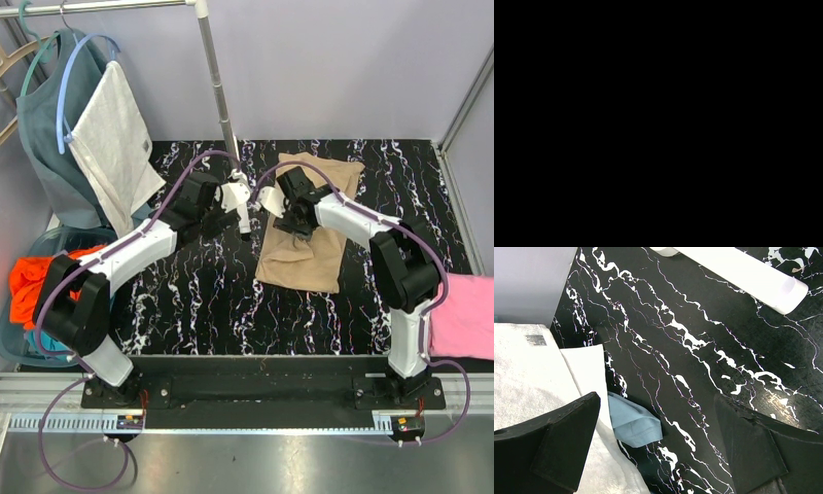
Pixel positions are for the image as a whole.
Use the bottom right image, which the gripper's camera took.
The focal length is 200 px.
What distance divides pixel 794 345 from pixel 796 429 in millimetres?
154

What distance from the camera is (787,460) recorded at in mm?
66

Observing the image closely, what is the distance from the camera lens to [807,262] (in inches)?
7.42

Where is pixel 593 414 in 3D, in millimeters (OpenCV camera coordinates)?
(-45, 29, 138)

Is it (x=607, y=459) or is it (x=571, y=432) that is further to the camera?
(x=607, y=459)

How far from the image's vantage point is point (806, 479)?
0.061m

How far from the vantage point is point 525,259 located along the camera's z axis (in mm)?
356

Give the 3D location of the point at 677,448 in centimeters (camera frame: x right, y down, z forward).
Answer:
(2.8, 11.9, 31.2)

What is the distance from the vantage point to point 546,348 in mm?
371

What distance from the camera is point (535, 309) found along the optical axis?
44.0 centimetres

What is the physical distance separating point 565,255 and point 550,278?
57 mm

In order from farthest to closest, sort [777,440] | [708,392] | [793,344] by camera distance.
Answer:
[708,392], [793,344], [777,440]

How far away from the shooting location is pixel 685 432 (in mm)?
299

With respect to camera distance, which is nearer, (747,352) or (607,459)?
(747,352)

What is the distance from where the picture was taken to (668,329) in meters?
0.292

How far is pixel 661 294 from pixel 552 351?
0.232 meters

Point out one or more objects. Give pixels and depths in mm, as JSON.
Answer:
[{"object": "white bar", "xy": [741, 273], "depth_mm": 204}, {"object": "small label", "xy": [537, 339], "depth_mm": 367}, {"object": "black table", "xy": [699, 349], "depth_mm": 267}, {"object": "white towel", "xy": [525, 380], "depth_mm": 324}, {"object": "grey wall", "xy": [530, 278], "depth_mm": 384}]

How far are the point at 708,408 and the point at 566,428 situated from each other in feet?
0.684
